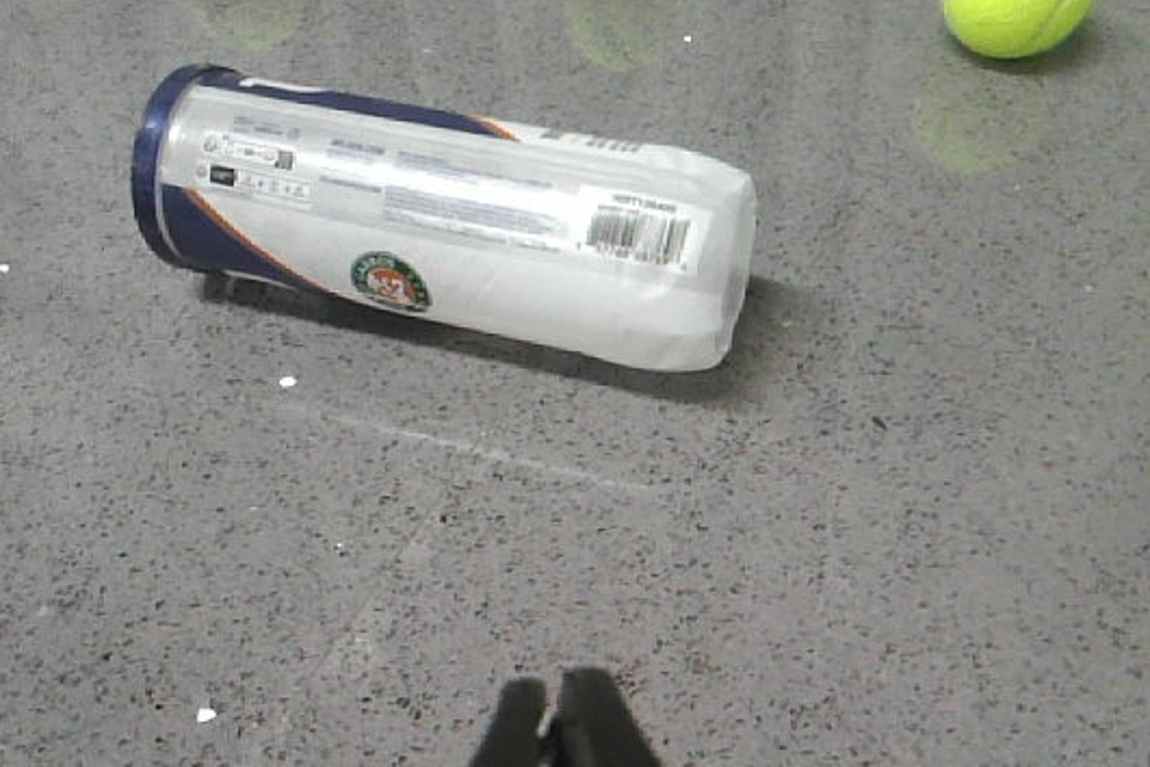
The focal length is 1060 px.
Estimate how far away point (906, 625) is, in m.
0.316
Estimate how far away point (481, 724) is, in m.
0.300
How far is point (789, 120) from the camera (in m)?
0.493
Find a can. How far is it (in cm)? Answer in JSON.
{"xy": [579, 241], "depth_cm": 34.3}
